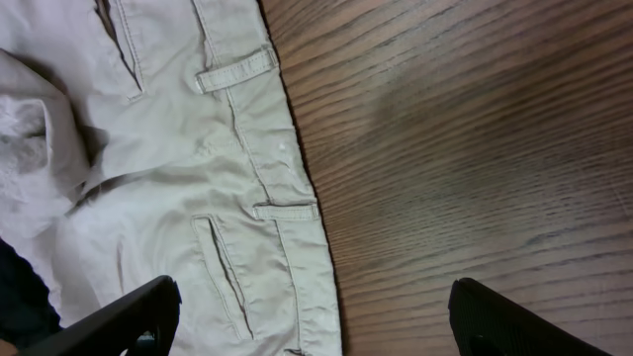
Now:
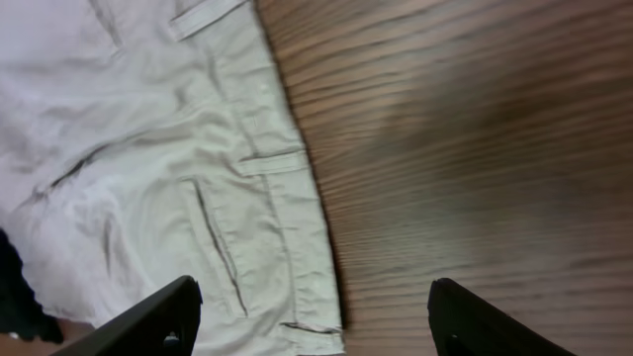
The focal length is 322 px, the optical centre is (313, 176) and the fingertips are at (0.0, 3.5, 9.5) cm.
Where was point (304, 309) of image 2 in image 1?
[307, 338]
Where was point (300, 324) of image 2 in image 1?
[303, 352]
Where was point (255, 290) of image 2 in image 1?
[261, 316]
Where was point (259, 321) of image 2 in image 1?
[264, 344]
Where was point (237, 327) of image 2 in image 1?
[244, 347]
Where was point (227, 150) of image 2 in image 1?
[241, 193]
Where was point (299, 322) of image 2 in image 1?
[302, 350]
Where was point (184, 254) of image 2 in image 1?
[195, 280]
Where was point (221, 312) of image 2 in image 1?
[228, 334]
